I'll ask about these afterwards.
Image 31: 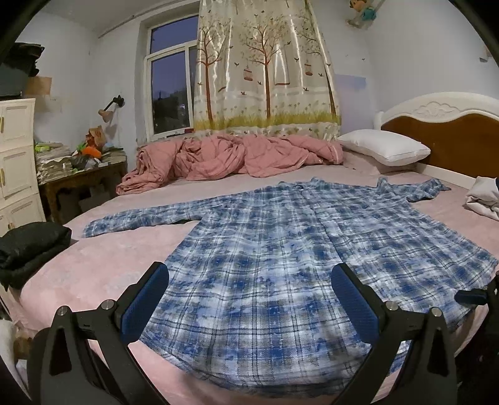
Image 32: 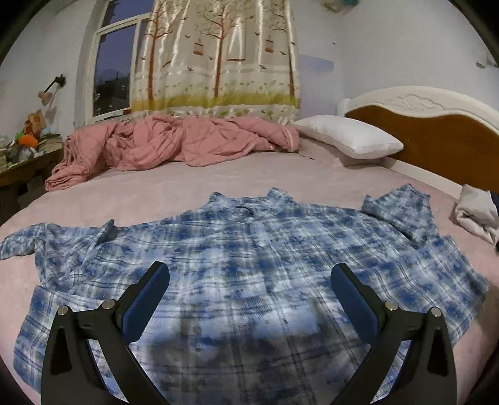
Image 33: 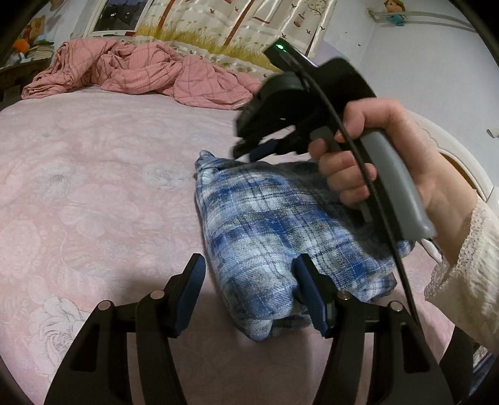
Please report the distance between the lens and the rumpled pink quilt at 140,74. 591 mm
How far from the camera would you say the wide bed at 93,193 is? 156 mm
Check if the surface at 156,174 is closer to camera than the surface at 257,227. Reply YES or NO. NO
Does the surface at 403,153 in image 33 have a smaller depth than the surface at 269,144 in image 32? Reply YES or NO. YES
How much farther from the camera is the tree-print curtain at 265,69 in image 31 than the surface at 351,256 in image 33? 1124 mm
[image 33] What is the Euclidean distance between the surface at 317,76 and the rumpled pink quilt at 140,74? 870 mm
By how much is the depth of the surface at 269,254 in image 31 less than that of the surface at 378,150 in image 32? 428 mm
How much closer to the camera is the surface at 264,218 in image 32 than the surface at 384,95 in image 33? 551 mm
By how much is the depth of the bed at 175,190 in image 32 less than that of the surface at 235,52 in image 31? 590 mm
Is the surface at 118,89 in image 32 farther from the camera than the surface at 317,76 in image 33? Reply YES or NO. YES
